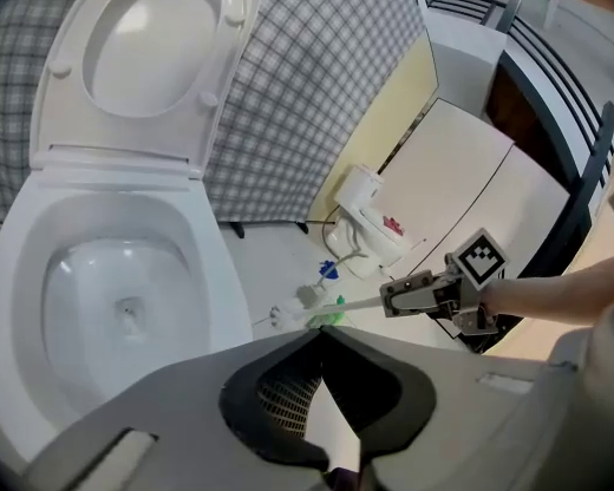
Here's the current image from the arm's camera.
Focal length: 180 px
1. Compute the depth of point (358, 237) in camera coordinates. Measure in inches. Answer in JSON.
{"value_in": 51.3}
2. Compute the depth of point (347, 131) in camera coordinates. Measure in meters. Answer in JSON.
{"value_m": 0.968}
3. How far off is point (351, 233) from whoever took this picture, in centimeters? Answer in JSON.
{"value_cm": 135.5}
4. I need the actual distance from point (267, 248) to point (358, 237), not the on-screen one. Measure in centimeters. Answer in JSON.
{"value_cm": 67.9}
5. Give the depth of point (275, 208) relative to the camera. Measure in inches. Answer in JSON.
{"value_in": 42.9}
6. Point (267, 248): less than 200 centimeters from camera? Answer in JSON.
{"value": true}
